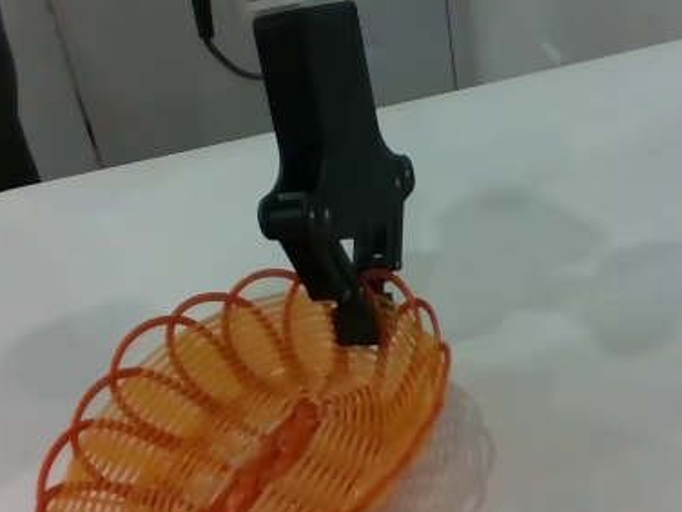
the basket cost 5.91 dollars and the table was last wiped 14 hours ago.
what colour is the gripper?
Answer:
black
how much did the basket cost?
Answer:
5.91 dollars
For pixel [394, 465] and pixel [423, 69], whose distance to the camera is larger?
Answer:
Pixel [423, 69]
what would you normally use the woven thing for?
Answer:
holding fruit, bread or small items
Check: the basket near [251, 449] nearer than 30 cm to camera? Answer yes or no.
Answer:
No
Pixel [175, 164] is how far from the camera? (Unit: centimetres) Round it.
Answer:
Roughly 76 cm
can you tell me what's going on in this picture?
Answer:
a black robot gripper is at the rim of an orange and yellow woven basket with a looped edge, on a white surface.
